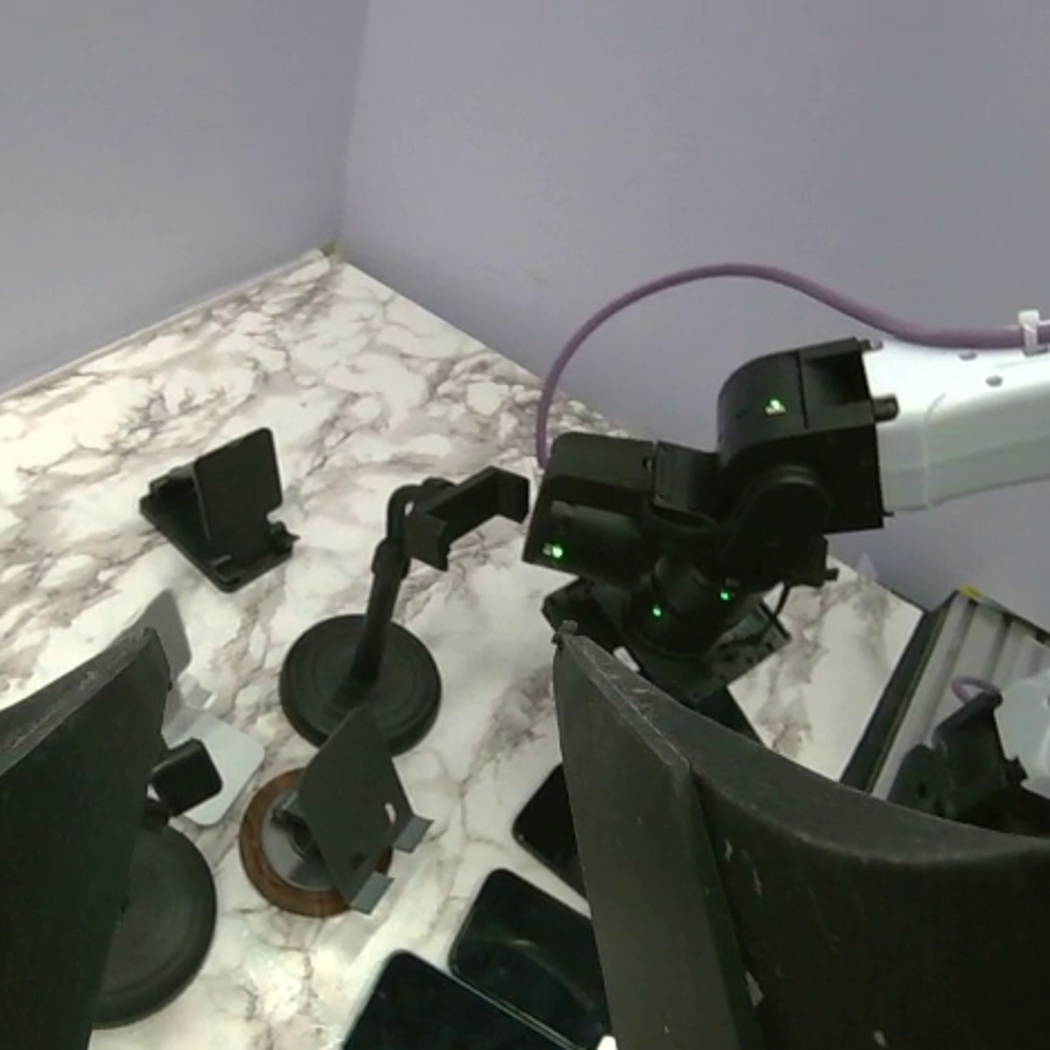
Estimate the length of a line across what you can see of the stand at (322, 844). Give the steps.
Real span ≈ 10.4 cm
Opposite edges: (264, 894), (399, 780)
Span in pixels = √((399 - 264)² + (894 - 780)²) = 177 px
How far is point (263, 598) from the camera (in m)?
0.655
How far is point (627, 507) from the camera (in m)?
0.425
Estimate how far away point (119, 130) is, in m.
0.711
